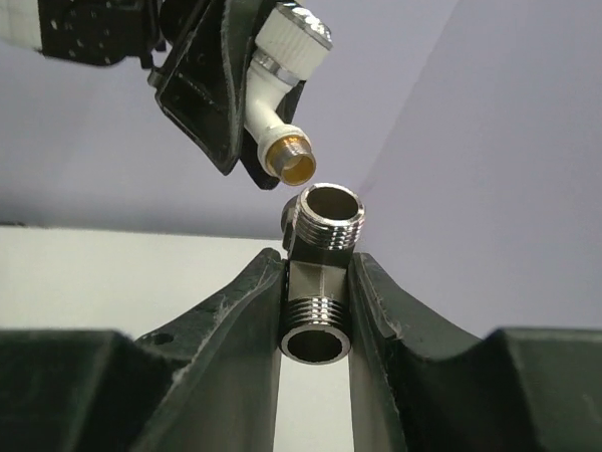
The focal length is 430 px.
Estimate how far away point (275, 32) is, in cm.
22.6
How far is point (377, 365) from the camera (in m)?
0.07
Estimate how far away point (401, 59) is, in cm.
88.5
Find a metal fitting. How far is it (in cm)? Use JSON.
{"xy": [324, 213], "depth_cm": 13.0}
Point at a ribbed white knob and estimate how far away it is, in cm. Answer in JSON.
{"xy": [295, 37], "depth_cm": 22.6}
